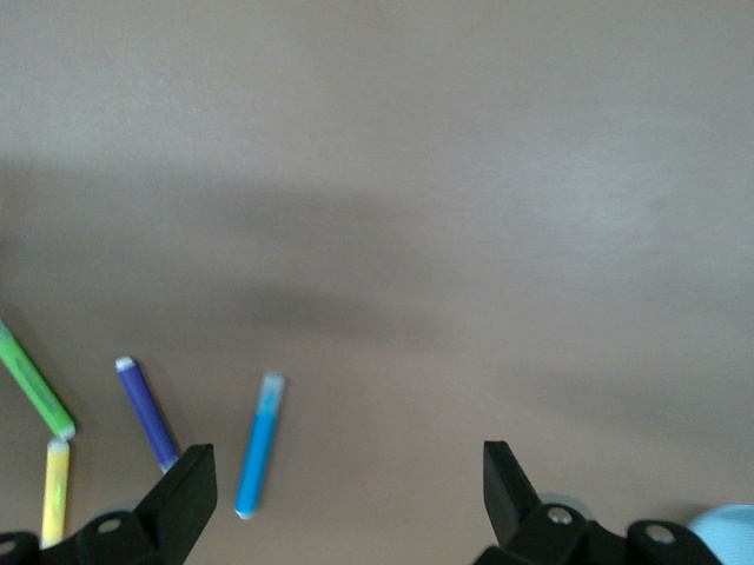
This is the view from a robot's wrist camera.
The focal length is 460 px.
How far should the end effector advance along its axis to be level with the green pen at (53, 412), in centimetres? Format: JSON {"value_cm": 22.5}
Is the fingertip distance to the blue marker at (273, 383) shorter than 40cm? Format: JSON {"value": true}
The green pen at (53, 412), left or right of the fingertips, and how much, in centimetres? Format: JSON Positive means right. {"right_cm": -27.2}
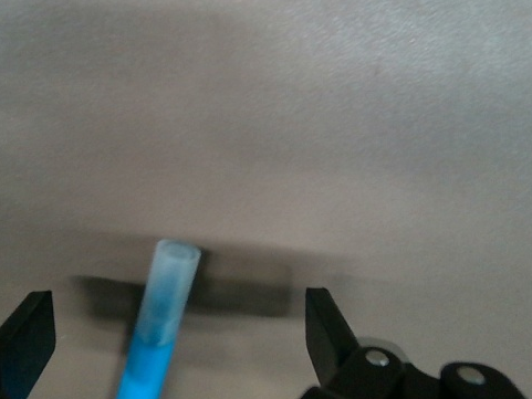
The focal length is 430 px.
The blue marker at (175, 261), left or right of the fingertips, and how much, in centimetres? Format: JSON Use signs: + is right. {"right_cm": -0.1}
